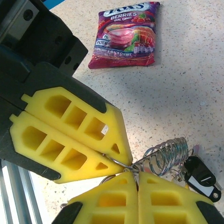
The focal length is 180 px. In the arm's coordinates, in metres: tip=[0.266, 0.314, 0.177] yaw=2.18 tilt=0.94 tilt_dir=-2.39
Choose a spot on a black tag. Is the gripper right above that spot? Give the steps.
Black tag: at (201, 178)
Where the gripper would land: (163, 195)
Error right in the image ≈ 0.051 m
Error up in the image ≈ 0.018 m
Image right, in the arm's axes = (cos(yaw), sin(yaw)) = (cos(2.18), sin(2.18)) = (-0.572, 0.820)
Image up, in the arm's axes = (-sin(yaw), cos(yaw)) = (-0.820, -0.572)
Move = error right * image right + error up * image up = 0.051 * (-0.572, 0.820) + 0.018 * (-0.820, -0.572) = (-0.044, 0.032) m
Goal = tip + move = (0.266, 0.314) + (-0.044, 0.032) = (0.222, 0.346) m
Length of the move = sqrt((-0.044)^2 + 0.032^2) = 0.054 m
Lined up (within 0.02 m)? 0.054 >= 0.02, so no
